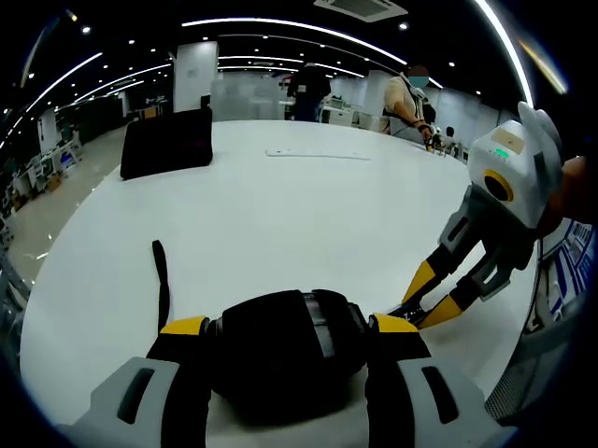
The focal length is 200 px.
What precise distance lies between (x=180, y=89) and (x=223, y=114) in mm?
3797

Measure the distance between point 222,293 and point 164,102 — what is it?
17.079 ft

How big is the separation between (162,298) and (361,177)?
0.43 m

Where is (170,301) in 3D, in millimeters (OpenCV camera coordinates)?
(-117, 68, 149)

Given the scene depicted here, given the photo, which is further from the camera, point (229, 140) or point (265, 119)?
point (265, 119)

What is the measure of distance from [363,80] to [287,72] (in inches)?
96.94

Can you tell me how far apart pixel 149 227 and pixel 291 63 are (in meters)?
6.50

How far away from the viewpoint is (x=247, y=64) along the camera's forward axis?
4.14 metres

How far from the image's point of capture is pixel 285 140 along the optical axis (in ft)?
1.99

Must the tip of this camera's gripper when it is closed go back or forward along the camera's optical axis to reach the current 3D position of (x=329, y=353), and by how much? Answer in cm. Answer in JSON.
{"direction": "back", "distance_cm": 5.0}

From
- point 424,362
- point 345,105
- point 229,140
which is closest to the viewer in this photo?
point 424,362

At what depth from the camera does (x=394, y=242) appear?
0.832 ft

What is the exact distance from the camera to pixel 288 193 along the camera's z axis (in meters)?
0.32

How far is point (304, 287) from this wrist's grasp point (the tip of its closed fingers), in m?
0.07

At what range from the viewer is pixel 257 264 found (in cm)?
20.1

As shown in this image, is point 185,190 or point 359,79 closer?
point 185,190

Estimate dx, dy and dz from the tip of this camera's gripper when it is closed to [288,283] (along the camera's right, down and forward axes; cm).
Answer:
(-1.1, -0.5, 7.2)

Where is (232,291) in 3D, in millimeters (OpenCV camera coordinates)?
(-59, 59, 171)

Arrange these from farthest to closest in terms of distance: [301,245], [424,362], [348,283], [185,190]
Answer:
[185,190] > [301,245] > [348,283] > [424,362]

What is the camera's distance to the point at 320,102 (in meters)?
2.36

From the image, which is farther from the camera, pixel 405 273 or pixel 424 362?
pixel 405 273

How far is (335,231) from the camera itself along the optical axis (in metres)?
0.26

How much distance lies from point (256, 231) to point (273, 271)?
0.215 feet

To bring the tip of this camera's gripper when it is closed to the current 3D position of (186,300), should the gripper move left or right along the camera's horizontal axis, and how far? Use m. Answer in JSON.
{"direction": "left", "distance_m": 0.105}

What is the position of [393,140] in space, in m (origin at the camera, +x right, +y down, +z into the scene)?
(0.613, -0.548, 1.044)

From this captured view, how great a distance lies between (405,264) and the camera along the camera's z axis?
0.724 feet

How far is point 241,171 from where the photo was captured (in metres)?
0.38
